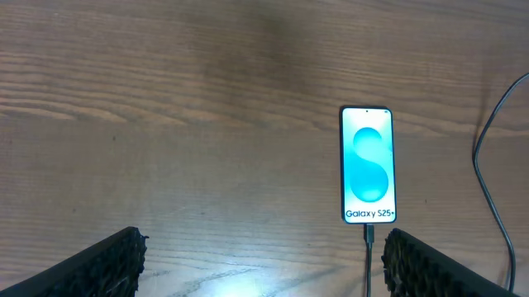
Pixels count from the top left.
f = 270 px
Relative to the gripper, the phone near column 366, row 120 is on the right.
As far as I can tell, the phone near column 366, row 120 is 369 mm from the camera.
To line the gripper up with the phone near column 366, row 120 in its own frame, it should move 138 mm to the right and 55 mm down.
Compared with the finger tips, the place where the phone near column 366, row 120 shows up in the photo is higher.
